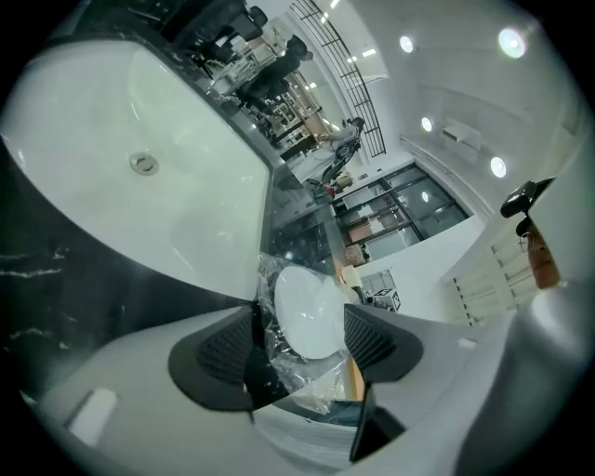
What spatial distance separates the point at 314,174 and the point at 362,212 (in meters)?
3.70

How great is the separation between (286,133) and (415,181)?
5.23 m

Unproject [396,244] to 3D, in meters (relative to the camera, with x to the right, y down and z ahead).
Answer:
(3.109, 0.264, 3.847)

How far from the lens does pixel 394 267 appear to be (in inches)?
126.06

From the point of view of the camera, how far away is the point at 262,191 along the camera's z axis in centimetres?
22.2

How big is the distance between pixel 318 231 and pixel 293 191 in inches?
5.38

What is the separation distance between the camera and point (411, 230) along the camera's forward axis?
3734mm

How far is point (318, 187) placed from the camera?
12.146 feet

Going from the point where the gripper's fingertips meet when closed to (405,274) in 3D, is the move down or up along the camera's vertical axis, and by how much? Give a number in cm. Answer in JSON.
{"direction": "down", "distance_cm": 91.4}

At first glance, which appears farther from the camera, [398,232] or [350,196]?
[350,196]

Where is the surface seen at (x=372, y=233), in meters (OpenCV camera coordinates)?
(2.569, -0.095, 4.451)

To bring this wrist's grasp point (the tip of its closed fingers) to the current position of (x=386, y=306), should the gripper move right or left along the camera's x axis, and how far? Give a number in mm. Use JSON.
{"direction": "right", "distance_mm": 246}

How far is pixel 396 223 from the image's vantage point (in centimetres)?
408.9

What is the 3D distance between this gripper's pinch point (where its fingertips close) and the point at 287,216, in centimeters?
18.5

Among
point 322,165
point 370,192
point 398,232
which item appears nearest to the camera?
point 322,165

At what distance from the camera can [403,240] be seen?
3.76 metres

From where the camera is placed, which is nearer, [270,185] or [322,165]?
[270,185]

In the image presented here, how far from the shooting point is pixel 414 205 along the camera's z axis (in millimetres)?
3987

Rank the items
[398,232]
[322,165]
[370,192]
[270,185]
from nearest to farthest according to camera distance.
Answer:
[270,185], [322,165], [398,232], [370,192]

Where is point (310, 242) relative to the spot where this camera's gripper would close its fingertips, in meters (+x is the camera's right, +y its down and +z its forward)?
(0.024, -0.040, 0.212)

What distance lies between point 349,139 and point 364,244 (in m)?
3.57

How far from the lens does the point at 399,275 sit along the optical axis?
303.6 centimetres

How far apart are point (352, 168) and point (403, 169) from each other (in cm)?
225.1

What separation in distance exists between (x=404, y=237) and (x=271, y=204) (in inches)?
194.55

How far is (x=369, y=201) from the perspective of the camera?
503.5 centimetres

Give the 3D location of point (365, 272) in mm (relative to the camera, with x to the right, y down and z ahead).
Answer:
(1890, 1003, 3567)
